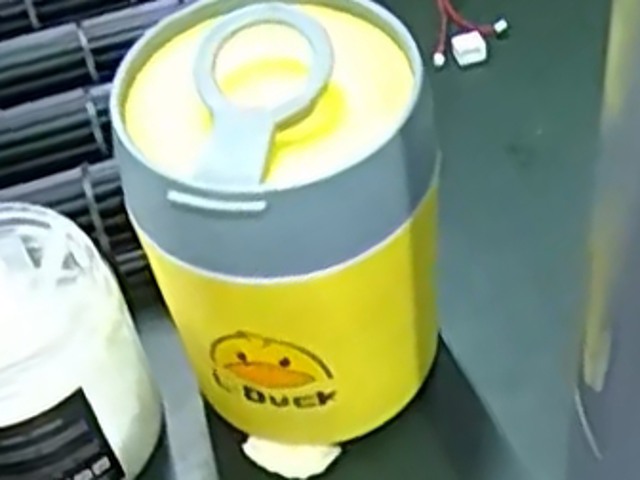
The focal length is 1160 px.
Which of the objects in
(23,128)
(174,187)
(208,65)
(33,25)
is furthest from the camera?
(33,25)

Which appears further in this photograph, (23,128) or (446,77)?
(446,77)

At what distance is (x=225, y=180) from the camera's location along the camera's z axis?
0.986 ft

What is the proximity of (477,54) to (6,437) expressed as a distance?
10.95 inches

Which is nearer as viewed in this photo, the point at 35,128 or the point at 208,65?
the point at 208,65

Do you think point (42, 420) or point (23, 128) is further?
point (23, 128)

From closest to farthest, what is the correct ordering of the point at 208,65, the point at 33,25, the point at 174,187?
1. the point at 174,187
2. the point at 208,65
3. the point at 33,25

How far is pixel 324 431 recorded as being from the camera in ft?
1.266

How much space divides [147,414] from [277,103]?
12.7cm

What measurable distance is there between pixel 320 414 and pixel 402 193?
93 mm

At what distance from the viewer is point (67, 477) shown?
1.219 ft

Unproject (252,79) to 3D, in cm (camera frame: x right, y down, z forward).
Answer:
(-1.9, -4.6, 32.9)

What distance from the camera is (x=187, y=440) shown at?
0.404m

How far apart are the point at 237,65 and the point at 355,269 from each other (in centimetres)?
6.8

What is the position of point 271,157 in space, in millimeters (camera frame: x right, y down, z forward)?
(-13, -22, 313)

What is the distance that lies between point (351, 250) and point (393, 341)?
0.168 ft

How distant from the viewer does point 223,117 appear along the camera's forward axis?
317 mm

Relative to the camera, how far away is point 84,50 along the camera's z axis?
1.628ft

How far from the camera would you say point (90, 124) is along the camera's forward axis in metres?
0.471

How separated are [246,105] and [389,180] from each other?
0.046 metres

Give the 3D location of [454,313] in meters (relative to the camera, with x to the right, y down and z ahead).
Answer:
(0.048, 0.026, 0.413)

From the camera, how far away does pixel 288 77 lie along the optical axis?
323mm

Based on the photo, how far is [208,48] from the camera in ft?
1.107
